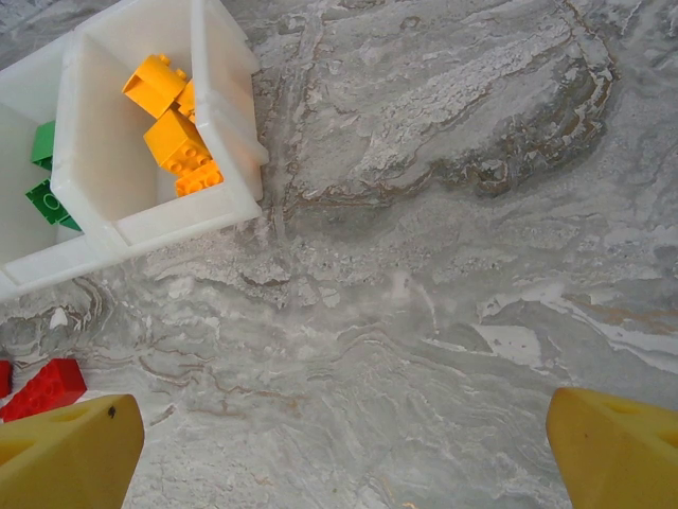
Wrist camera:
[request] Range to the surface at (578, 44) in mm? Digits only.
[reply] 250
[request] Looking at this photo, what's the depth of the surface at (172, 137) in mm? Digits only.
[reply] 310
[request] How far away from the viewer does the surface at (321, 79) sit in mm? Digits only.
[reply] 318
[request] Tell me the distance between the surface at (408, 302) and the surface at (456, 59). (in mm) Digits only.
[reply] 168
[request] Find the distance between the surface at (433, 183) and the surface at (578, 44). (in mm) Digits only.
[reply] 121
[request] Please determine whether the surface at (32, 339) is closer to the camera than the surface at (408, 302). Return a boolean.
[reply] False
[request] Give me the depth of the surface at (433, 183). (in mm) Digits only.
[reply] 261
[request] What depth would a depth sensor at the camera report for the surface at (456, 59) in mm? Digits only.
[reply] 279
